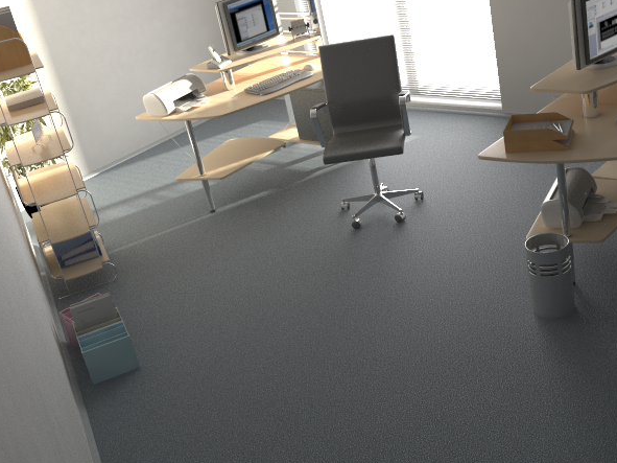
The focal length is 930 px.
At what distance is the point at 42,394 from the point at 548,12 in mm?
4908

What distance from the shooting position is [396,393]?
415 cm

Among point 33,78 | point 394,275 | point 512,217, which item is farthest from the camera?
point 33,78

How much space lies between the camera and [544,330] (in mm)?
4348

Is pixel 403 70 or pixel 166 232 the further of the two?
pixel 403 70

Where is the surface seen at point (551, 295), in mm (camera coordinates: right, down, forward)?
(1163, 305, 4360)

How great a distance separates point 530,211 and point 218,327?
78.4 inches

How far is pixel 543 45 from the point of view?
660 centimetres

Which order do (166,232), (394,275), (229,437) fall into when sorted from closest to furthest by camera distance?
(229,437) → (394,275) → (166,232)

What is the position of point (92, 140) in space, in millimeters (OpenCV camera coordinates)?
(-1775, -748, 7781)

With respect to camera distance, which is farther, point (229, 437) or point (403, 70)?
point (403, 70)

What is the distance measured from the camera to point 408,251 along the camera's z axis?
5.39 m

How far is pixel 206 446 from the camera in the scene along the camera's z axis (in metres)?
4.11

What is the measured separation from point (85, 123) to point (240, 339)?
3489 millimetres

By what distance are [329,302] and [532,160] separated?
138 cm

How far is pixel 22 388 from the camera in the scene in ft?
7.27

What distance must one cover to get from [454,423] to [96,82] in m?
4.96

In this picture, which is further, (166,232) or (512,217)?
(166,232)

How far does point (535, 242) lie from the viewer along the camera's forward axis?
4459mm

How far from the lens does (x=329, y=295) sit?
5112mm

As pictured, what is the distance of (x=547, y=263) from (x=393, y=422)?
1064 millimetres

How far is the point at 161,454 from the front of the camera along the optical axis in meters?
4.13

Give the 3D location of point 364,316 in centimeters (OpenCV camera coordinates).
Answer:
(30, 44, 483)
